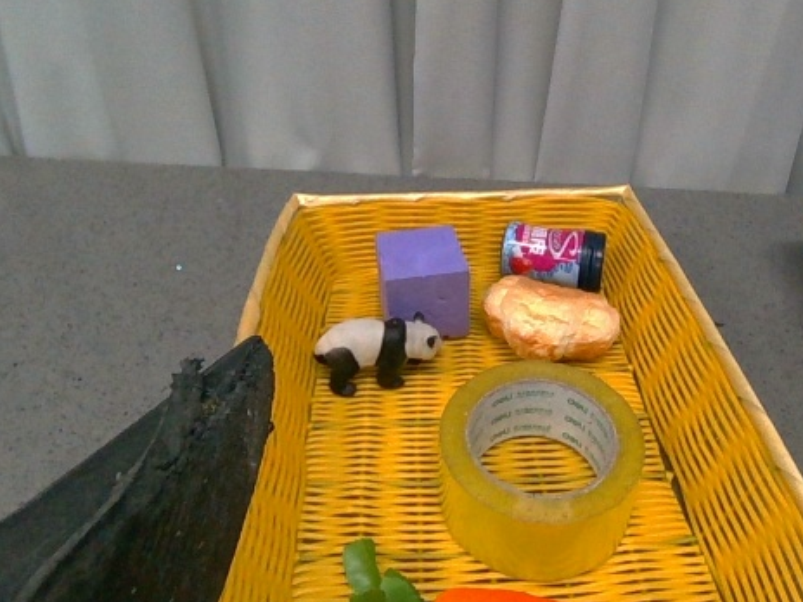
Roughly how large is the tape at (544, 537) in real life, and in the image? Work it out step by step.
True span ≈ 11.7 cm
Opposite edges: (541, 362), (541, 580)
Span in pixels = 580 - 362 = 218 px
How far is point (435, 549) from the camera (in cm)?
36.4
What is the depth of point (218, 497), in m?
0.082
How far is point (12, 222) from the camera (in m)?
0.609
